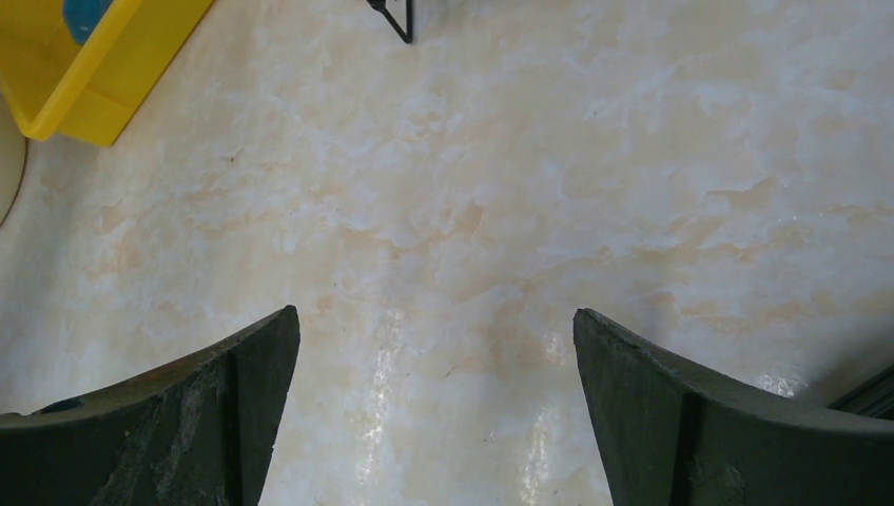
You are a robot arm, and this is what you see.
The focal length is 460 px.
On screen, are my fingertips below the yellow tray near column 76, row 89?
Yes.

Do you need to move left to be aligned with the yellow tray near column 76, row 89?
yes

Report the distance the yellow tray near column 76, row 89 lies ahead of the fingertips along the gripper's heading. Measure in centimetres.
26.5 cm.

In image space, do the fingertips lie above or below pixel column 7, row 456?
Above.

